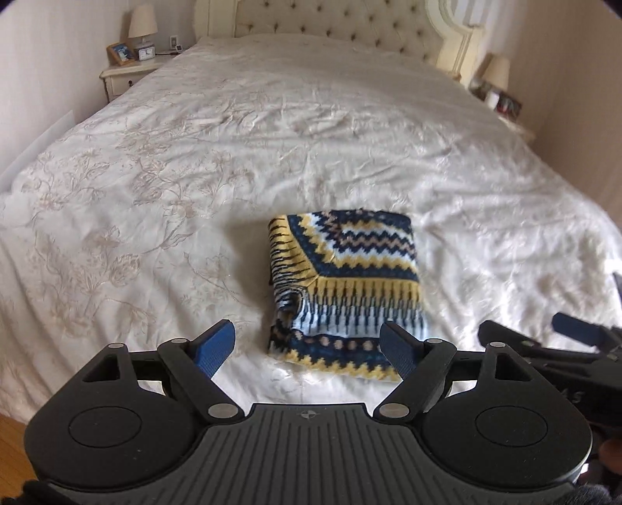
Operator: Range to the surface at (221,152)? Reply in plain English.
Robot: From the lens, the surface at (221,152) is about 58.8 centimetres away.
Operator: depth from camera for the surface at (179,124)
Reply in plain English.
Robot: The camera sees the surface at (179,124) at a depth of 65.5 centimetres.
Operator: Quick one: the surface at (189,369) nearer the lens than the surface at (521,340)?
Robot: yes
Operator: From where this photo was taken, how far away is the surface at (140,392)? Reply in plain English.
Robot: In this image, the depth of the surface at (140,392) is roughly 6.1 centimetres.
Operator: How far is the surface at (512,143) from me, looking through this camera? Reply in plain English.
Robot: By my estimate, the surface at (512,143) is 98.8 centimetres from the camera.
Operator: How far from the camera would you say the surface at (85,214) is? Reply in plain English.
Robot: The surface at (85,214) lies at roughly 42.2 centimetres from the camera.
